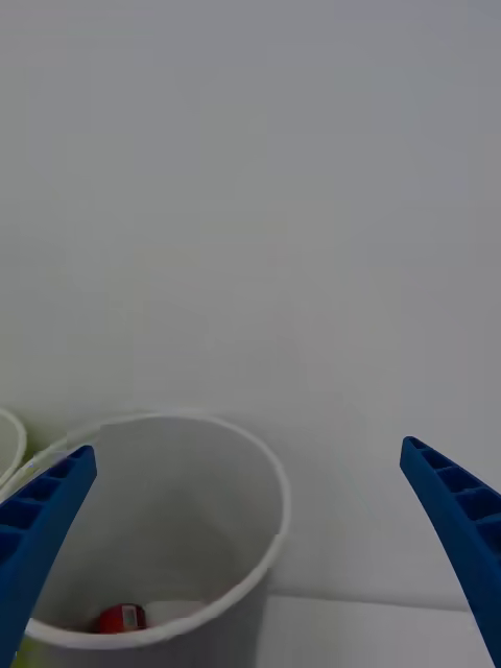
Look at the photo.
[INFO] lens-to-spot at pixel (177, 63) distance: 29.2 cm.
[INFO] Euclidean the spot at pixel (372, 64)–the spot at pixel (295, 157): 7.8 cm.
[INFO] distance camera to the spot at pixel (372, 64): 27.9 cm.
[INFO] deeper of the spot at pixel (381, 499) and the spot at pixel (295, 157): The spot at pixel (381, 499).
